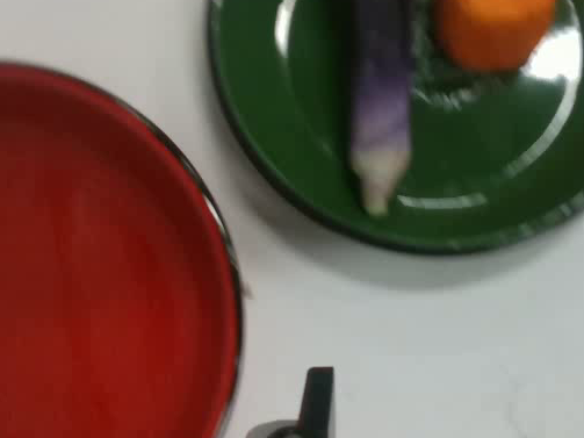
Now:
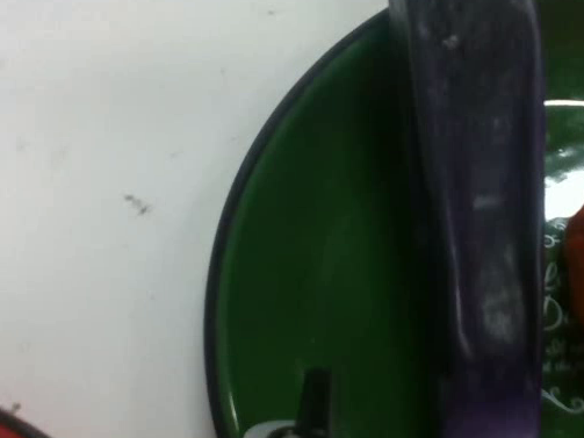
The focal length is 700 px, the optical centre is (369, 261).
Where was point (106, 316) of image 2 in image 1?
[134, 46]
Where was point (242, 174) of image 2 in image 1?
out of view
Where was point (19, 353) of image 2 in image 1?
[76, 70]
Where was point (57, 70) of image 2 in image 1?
out of view
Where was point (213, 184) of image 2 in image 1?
out of view
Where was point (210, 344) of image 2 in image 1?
[211, 47]
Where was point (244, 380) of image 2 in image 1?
[233, 70]
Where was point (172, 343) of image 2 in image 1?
[180, 64]
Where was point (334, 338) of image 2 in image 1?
[287, 57]
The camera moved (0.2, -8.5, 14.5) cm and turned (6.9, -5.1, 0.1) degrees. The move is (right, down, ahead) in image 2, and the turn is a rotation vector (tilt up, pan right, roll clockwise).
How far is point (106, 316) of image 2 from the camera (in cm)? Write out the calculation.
In image 1: (134, 46)
Lens distortion: small
With the camera's turn undone = (134, 46) rotated by (-6.9, 5.1, -0.1) degrees = (207, 140)
Disparity in y = 140 − 316 = -176 px
Pixels from centre = 140 − 261 = -121 px
Depth = (focal length × move down − pixels from centre × move ahead) / disparity = (700 × (-8.5) − (-121) × 14.5) / (-176) = (-5950 − (-1754.5)) / (-176) = -4195.5 / (-176) = 23.8 cm
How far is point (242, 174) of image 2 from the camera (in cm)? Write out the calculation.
In image 1: out of view, so can't triangulate
Estimated depth ≈ 21.5 cm
